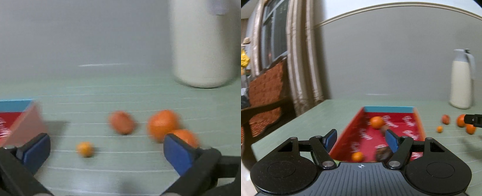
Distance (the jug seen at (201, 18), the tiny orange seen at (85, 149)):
27.3 cm
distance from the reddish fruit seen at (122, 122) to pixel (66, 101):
16.8 cm
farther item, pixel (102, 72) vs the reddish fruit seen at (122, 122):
pixel (102, 72)
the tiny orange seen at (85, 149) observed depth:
25.9 cm
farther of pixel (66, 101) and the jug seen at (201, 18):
pixel (66, 101)
